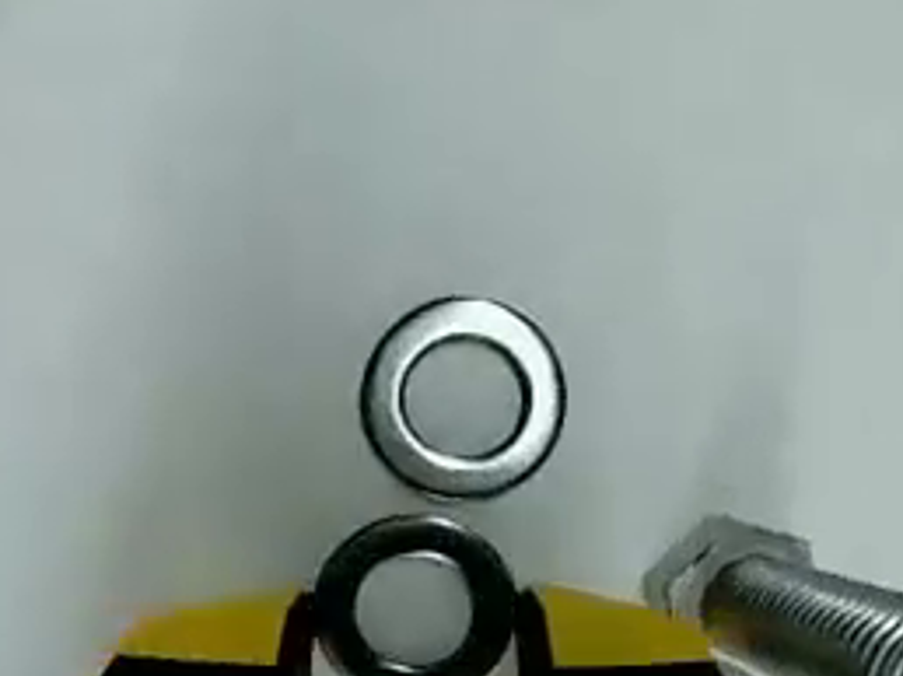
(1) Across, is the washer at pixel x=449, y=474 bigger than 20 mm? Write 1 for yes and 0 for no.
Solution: 1
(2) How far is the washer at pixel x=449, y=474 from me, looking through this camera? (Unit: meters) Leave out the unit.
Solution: 0.13
